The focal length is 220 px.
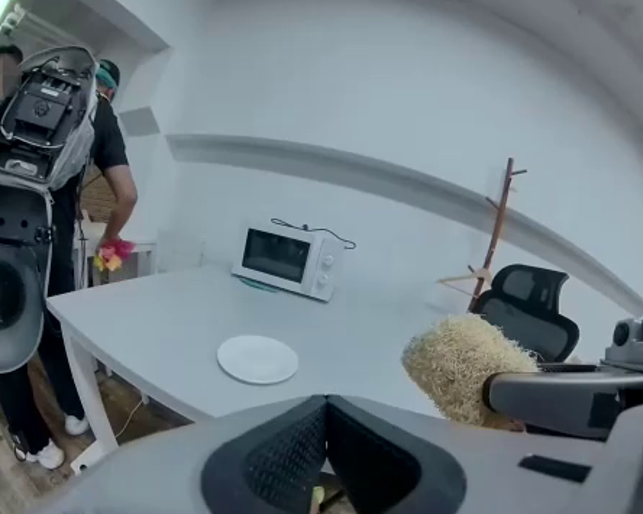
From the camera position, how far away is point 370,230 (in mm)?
1253

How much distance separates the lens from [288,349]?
413mm

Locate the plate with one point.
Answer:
(258, 359)

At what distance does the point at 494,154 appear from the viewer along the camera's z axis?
101.6 cm

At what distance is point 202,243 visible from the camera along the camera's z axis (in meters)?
1.090

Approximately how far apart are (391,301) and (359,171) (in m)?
0.790

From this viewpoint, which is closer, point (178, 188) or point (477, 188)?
point (477, 188)

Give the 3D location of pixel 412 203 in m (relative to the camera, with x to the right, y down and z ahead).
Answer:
(0.519, -0.320, 1.218)

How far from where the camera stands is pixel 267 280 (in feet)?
2.788

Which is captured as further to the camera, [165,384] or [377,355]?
[377,355]

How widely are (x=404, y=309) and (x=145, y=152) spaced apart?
79.87 inches

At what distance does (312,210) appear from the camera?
4.258 ft

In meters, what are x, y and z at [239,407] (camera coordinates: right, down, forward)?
(-0.115, 0.204, 0.247)

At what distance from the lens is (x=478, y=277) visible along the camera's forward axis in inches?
38.82

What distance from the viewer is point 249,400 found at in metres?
0.266

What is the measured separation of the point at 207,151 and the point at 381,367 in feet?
5.427

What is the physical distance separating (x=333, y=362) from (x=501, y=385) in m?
0.382

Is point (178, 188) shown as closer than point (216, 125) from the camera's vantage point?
No
